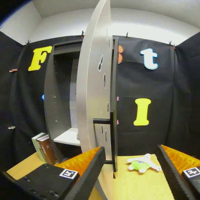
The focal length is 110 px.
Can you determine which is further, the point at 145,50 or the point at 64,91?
the point at 145,50

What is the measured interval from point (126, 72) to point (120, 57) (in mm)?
162

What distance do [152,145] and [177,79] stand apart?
30.97 inches

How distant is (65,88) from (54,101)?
16.7 centimetres

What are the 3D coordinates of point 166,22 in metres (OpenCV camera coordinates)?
(0.721, -1.162, 0.861)

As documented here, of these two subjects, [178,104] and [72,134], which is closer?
[72,134]

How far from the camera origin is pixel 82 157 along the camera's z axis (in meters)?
0.12

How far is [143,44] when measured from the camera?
88.2 centimetres

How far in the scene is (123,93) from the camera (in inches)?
35.43

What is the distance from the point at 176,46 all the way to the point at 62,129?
1361mm

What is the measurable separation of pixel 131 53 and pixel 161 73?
359mm

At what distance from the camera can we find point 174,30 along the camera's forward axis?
85.3 centimetres

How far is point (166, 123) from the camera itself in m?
0.87

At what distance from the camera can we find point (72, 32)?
3.080 feet

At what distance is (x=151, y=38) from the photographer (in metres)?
0.89

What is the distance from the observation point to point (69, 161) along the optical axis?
0.10 metres

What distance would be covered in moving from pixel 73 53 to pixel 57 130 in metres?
0.52

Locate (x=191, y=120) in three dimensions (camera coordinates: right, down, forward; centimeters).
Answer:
(72.6, 20.2, 65.3)

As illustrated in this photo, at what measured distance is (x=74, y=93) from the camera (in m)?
0.81

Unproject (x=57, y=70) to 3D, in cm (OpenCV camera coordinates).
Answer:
(-26.5, -19.4, 61.0)

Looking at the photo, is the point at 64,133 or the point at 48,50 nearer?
the point at 64,133
